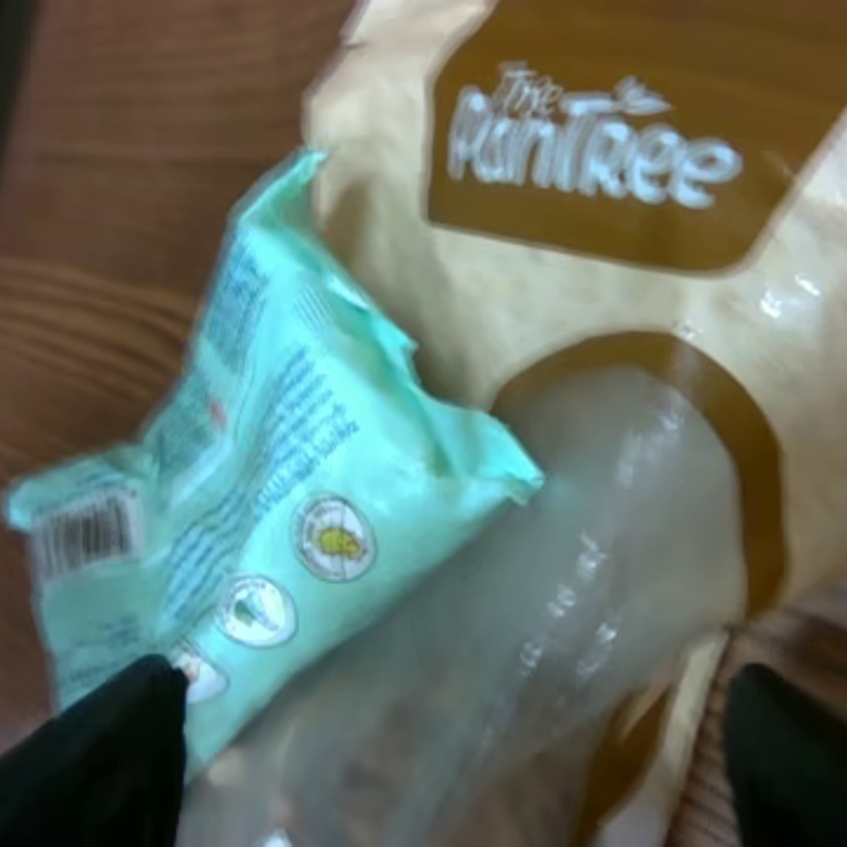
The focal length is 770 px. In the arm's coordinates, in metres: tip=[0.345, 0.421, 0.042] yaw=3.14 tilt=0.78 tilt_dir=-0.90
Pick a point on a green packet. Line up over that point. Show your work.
Green packet: pixel (234, 537)
Going straight down, the gripper lands at: (479, 697)
Gap right in the picture ≈ -0.049 m
Gap up in the picture ≈ 0.020 m
Picture right, in the arm's axes = (cos(yaw), sin(yaw)) = (cos(3.14), sin(3.14)) = (-1.000, 0.002)
Picture up, in the arm's axes = (-sin(yaw), cos(yaw)) = (-0.002, -1.000)
Move = gap right × picture right + gap up × picture up = -0.049 × (-1.000, 0.002) + 0.020 × (-0.002, -1.000) = (0.049, -0.020) m
Target = tip + move = (0.345, 0.421) + (0.049, -0.020) = (0.394, 0.401) m
Length of the move = √(0.049² + (-0.020)²) = 0.053 m
Already lined up (within 0.02 m)? 0.053 ≥ 0.02, so no
